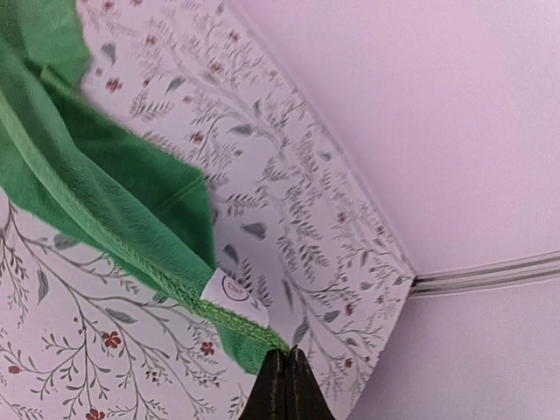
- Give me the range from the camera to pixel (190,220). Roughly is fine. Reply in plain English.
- Pixel (190,220) appears at a camera distance of 0.27 meters.
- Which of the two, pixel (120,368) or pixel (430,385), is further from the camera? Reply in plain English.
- Seen from the camera, of pixel (120,368) and pixel (430,385) the further one is pixel (430,385).
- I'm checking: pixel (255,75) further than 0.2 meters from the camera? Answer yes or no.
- Yes
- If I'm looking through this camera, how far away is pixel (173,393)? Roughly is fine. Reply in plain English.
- The distance from the camera to pixel (173,393) is 0.22 meters.
